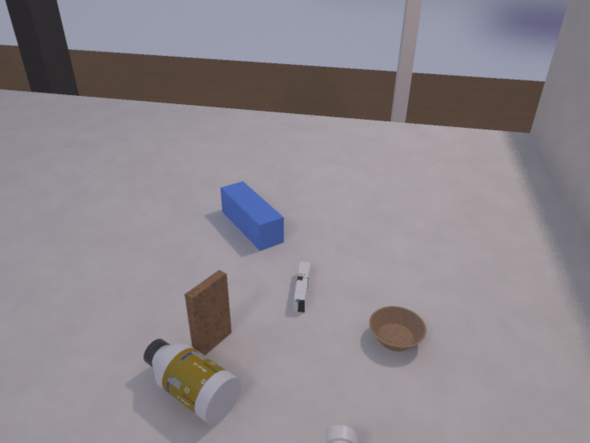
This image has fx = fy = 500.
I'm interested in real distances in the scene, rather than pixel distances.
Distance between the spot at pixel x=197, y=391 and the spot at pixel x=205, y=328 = 3.5 inches
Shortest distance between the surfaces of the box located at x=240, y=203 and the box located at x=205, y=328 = 6.5 inches
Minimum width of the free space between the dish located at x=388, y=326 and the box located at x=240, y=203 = 8.2 inches
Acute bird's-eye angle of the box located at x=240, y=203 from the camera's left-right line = 57 degrees
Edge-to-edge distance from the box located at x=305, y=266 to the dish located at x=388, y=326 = 3.3 inches
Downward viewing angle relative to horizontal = 33 degrees
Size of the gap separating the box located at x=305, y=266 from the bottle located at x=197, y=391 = 5.5 inches
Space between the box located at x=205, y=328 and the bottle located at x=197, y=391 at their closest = 0.4 inches
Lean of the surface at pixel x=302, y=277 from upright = 90 degrees
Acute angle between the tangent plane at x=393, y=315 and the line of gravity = 32 degrees
